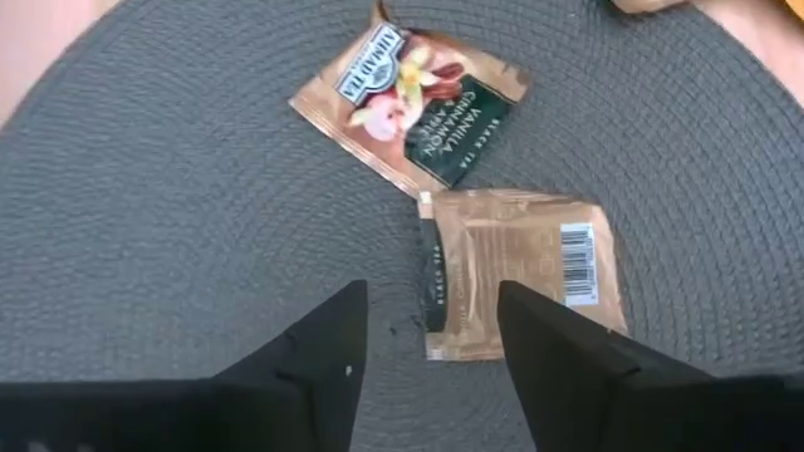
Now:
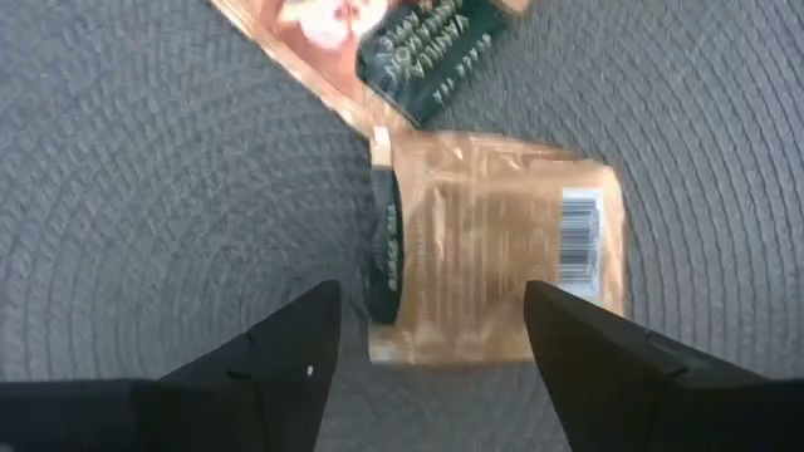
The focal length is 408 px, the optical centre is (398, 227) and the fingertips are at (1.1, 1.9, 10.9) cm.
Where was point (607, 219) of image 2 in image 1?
[599, 244]
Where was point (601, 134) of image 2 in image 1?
[592, 180]
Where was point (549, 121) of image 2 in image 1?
[550, 173]
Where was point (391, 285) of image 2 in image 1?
[439, 303]
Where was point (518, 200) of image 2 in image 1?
[527, 235]
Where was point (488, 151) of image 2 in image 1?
[502, 202]
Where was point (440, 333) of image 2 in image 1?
[478, 336]
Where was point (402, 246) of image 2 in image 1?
[445, 274]
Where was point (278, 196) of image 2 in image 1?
[356, 245]
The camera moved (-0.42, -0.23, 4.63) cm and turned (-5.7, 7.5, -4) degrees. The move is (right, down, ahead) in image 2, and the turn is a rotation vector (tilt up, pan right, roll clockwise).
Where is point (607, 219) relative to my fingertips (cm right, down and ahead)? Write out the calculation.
Same point in image 1: (599, 244)
Lens distortion: small
Corrected for the turn = (599, 244) rotated by (5.7, -7.5, 4) degrees = (536, 215)
Disparity in x = 536 - 607 = -71 px
Pixels from centre = 536 - 398 = 138 px
Depth = (focal length × move right - pixels from centre × move ahead) / disparity = (408 × (-0.42) - 138 × 4.63) / (-71) = (-171.36 - 638.94) / (-71) = -810.3 / (-71) = 11.4 cm
Right of the camera = (x - centre x) × depth / focal length = (607 - 398) × 11.4 / 408 = 5.8 cm
Down from the camera = (y - centre y) × depth / focal length = (219 - 227) × 11.4 / 408 = -0.2 cm
From the fingertips = (right, down, depth) - fingertips = (5.8, -0.2, 11.4) - (1.1, 1.9, 10.9) = (4.7, -2.1, 0.5) cm
Would closing now pinch that exact spot? no
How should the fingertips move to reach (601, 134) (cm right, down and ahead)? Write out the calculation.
Same point in image 1: (592, 180)
Lens distortion: small
Corrected for the turn = (592, 180) rotated by (5.7, -7.5, 4) degrees = (536, 153)
Disparity in x = 536 - 601 = -65 px
Pixels from centre = 536 - 398 = 138 px
Depth = (focal length × move right - pixels from centre × move ahead) / disparity = (408 × (-0.42) - 138 × 4.63) / (-65) = (-171.36 - 638.94) / (-65) = -810.3 / (-65) = 12.5 cm
Right of the camera = (x - centre x) × depth / focal length = (601 - 398) × 12.5 / 408 = 6.2 cm
Down from the camera = (y - centre y) × depth / focal length = (134 - 227) × 12.5 / 408 = -2.8 cm
From the fingertips = (right, down, depth) - fingertips = (6.2, -2.8, 12.5) - (1.1, 1.9, 10.9) = (5.1, -4.7, 1.6) cm
Would closing now pinch that exact spot? no
